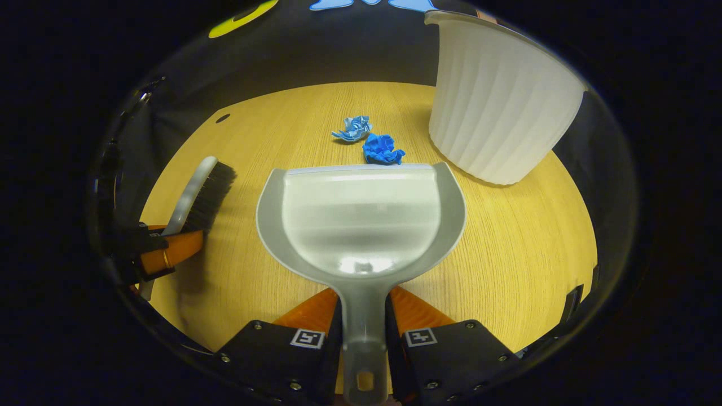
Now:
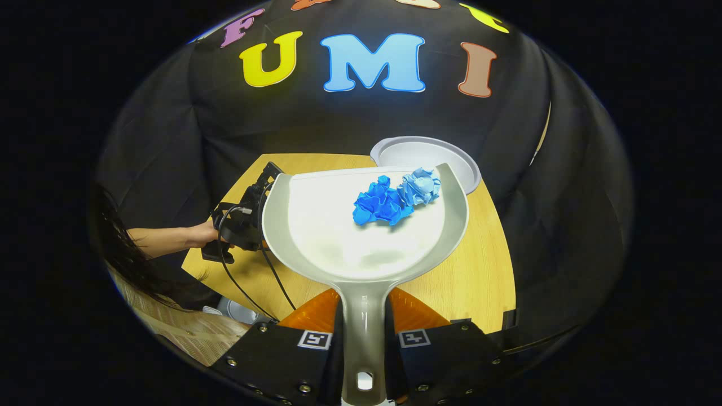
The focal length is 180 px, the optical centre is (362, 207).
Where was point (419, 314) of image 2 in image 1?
on the gripper
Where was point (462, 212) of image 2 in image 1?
moved
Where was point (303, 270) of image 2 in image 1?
moved
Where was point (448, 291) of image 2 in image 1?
[508, 191]
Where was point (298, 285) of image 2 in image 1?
hidden
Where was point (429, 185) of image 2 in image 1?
moved
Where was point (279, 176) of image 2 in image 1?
moved
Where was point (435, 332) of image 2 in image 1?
on the gripper
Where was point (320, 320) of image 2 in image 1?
on the gripper
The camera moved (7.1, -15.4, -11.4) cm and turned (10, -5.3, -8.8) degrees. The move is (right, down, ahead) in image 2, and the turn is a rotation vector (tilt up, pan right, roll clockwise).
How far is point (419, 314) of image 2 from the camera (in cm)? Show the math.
Match in image 1: it moves with the camera, so can't triangulate
Estimated depth ≈ 9.0 cm
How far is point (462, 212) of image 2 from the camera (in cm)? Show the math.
Match in image 1: it moved, so can't triangulate
Estimated depth ≈ 14.8 cm
